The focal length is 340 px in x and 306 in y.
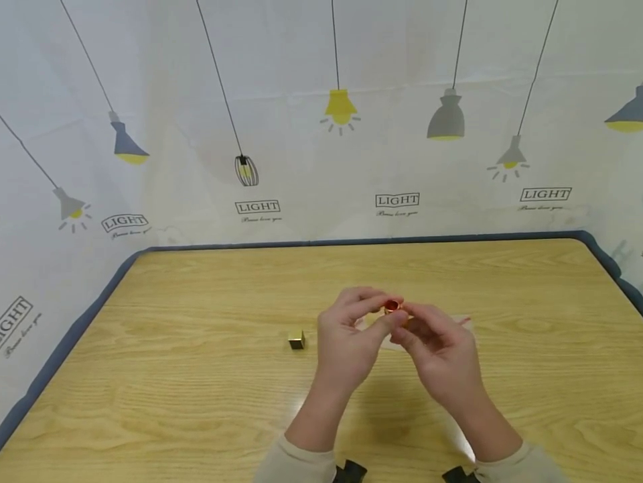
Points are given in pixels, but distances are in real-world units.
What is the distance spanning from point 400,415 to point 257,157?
0.537 m

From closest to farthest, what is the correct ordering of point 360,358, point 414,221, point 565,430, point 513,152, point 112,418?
point 360,358 → point 565,430 → point 112,418 → point 513,152 → point 414,221

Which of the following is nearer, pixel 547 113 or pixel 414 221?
pixel 547 113

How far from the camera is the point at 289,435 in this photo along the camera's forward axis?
343 mm

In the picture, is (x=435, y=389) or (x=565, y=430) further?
(x=565, y=430)

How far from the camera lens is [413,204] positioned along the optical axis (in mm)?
696

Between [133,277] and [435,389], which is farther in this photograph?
[133,277]

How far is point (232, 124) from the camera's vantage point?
1.984 feet

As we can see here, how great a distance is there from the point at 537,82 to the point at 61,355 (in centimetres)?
94.9

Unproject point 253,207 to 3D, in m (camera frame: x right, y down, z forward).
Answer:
(-0.143, -0.080, 0.720)

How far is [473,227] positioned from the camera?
71.5cm

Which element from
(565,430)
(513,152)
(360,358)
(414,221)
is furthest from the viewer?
(414,221)

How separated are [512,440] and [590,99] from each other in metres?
0.572

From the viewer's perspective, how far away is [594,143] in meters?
0.573

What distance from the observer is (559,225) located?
693 mm

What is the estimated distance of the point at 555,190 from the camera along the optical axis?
0.646 metres

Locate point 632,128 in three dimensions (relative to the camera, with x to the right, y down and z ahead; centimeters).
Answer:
(52.6, -21.2, 54.3)

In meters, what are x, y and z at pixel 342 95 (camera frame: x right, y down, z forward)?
(0.034, -0.268, 0.554)

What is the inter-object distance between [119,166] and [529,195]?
2.627 feet

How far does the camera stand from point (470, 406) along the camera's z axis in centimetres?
32.8

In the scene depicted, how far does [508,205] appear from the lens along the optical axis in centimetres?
67.4

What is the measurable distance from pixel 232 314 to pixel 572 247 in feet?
2.328

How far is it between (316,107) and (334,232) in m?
0.295
